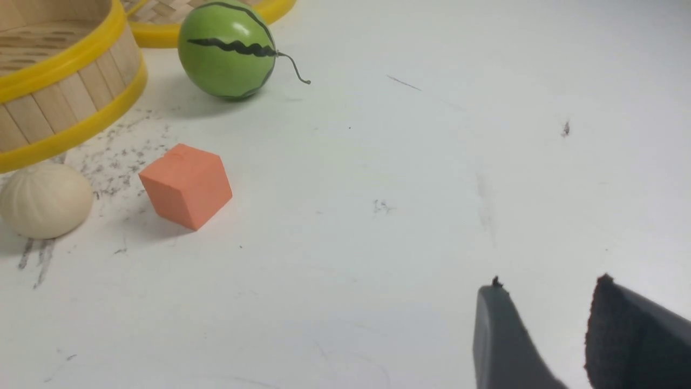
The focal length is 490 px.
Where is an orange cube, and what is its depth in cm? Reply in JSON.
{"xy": [185, 182], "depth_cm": 29.2}
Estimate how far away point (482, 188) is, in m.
0.317
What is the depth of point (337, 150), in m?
0.358
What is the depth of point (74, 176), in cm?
31.3
